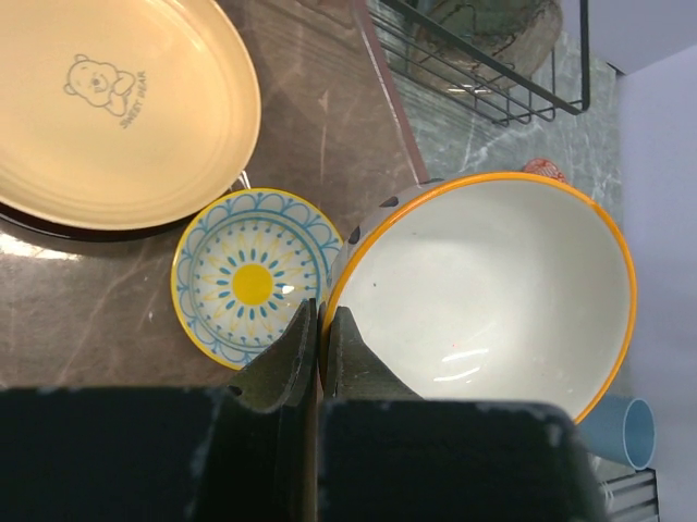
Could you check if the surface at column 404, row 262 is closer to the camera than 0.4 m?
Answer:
yes
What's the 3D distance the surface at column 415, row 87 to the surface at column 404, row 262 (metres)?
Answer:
0.380
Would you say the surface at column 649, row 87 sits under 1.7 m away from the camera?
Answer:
yes
